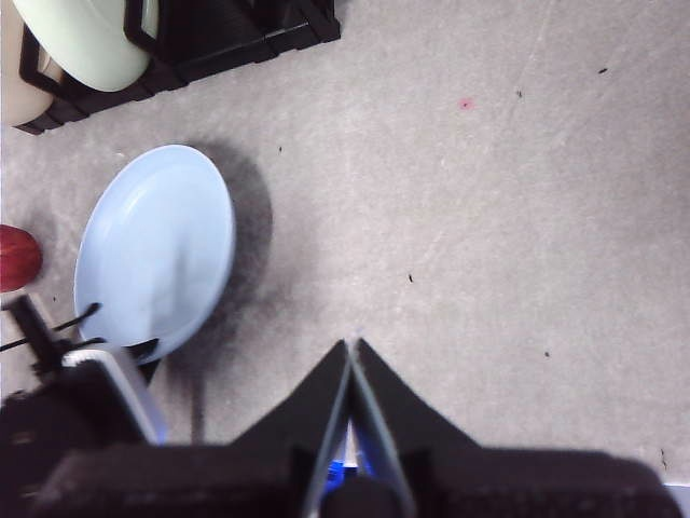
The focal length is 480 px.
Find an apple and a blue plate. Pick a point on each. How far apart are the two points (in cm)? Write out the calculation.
Apple: at (16, 259), depth: about 49.1 cm
Blue plate: at (155, 247), depth: about 46.1 cm
Offset across the image: about 15.3 cm
Depth offset = 49.1 - 46.1 = 3.0 cm
Distance = sqrt(offset across the image^2 + depth offset^2) = sqrt(15.3^2 + 3.0^2) = 15.6 cm
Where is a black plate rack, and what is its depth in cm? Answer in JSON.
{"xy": [232, 33], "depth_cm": 44.7}
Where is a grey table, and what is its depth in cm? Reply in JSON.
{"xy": [485, 215], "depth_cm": 33.4}
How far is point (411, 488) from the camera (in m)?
0.07
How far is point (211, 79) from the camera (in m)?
0.46
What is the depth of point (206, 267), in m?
0.43
